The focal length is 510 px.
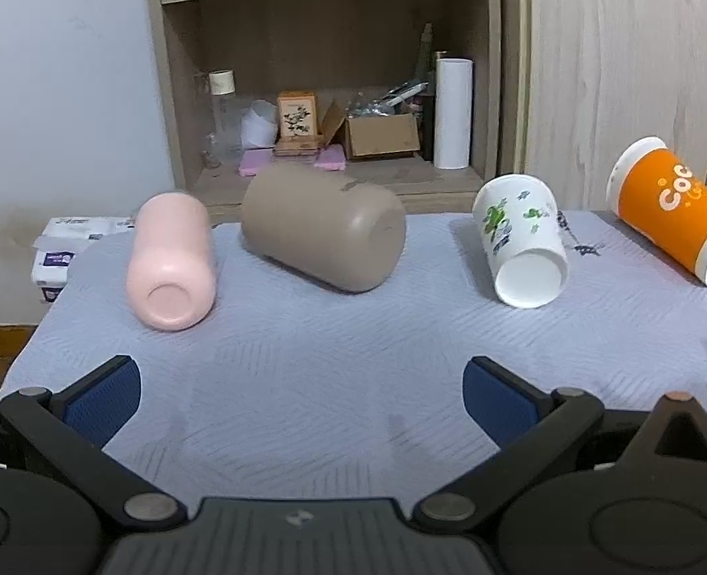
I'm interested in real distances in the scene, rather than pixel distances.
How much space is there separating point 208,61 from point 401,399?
80.8 cm

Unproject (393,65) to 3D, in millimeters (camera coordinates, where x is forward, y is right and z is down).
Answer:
(909, 85, -425)

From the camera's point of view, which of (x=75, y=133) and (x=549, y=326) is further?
(x=75, y=133)

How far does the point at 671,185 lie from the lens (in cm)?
37.2

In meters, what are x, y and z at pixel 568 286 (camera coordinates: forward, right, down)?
(0.362, 0.165, 0.002)

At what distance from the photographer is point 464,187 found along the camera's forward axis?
76.1cm

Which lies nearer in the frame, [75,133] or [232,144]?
[232,144]

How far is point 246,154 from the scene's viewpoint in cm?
84.8

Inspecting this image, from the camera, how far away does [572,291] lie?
356mm

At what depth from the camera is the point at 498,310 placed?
0.340 meters

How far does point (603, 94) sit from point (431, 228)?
41.8cm

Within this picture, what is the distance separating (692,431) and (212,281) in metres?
0.286

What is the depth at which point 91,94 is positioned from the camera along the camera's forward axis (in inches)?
36.64

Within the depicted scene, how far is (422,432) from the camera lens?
25.3 centimetres

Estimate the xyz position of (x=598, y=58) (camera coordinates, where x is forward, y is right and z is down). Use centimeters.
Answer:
(60.4, 35.8, -31.1)

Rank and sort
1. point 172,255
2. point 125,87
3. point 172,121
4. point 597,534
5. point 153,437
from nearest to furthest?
point 597,534 → point 153,437 → point 172,255 → point 172,121 → point 125,87

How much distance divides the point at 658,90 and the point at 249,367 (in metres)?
0.719

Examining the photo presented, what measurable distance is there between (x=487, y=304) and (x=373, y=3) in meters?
0.729

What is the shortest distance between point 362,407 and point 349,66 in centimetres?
79.9

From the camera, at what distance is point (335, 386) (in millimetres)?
282

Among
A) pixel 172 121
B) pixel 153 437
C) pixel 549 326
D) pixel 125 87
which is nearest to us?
pixel 153 437

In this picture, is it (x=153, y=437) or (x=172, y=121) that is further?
(x=172, y=121)

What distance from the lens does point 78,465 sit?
2.62 inches
